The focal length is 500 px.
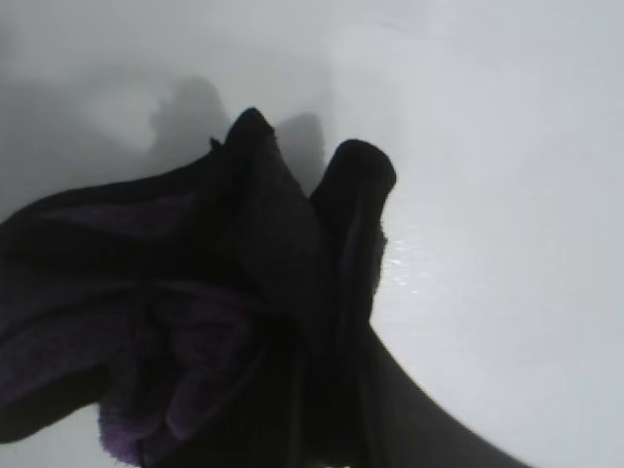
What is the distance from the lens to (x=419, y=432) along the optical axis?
71 mm

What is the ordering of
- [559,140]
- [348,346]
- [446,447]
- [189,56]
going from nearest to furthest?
[446,447], [348,346], [189,56], [559,140]

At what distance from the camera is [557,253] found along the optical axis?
20.4 cm

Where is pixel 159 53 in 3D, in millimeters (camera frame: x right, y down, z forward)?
(-50, -54, 161)

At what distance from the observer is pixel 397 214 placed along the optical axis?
0.185 meters

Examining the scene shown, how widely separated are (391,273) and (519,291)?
0.056m

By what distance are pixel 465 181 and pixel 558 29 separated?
70mm

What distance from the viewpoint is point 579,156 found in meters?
0.202

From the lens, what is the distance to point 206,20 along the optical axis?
0.164 metres

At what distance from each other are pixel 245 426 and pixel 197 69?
0.406ft

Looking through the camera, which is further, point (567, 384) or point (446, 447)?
point (567, 384)

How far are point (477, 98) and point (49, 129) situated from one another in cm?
14.8

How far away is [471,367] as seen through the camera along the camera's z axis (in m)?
0.199

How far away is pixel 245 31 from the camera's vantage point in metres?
0.167

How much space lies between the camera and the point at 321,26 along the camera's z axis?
173mm

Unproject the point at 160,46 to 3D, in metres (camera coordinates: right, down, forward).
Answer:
(-0.049, -0.056, 0.161)

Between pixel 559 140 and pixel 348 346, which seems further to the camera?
pixel 559 140

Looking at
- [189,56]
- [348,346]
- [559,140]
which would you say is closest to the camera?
[348,346]

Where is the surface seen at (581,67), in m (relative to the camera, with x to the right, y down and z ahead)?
(0.105, -0.061, 0.199)

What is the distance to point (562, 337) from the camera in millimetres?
208

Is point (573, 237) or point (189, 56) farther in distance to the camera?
point (573, 237)

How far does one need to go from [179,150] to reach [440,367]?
12.6cm

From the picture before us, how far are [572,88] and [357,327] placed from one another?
0.494 feet
